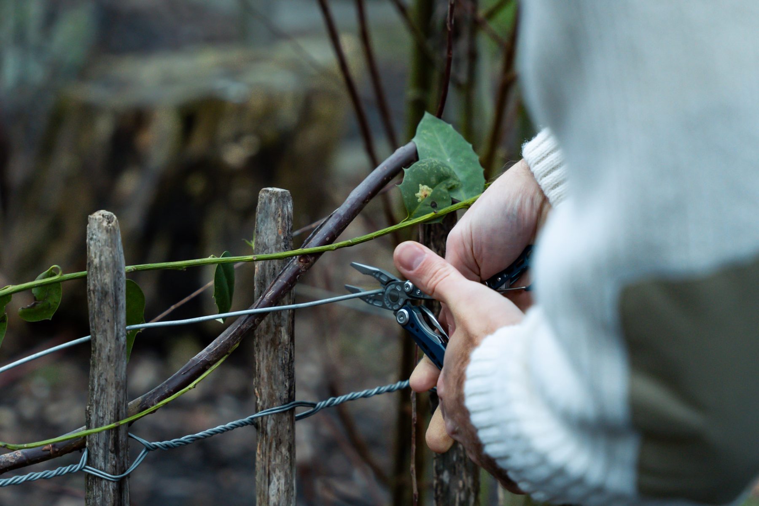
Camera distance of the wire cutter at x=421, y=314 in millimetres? 611 millimeters
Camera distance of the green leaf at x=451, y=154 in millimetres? 657 millimeters
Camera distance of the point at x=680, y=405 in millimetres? 412 millimeters
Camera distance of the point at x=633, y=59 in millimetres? 398 millimeters
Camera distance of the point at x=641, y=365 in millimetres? 414 millimeters
